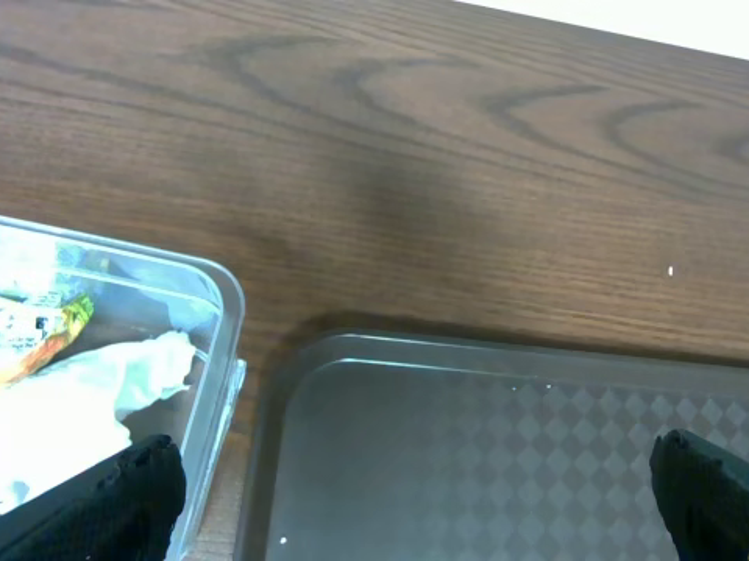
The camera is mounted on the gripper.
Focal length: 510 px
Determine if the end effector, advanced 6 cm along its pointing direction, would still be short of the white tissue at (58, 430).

Yes

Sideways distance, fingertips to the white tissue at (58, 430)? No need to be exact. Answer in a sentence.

Laterally, the white tissue at (58, 430) lies away from the gripper tips by 16 cm to the left.

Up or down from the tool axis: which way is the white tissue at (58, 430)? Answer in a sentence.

For pointing at the white tissue at (58, 430), the required vertical shift in the gripper's frame is down.

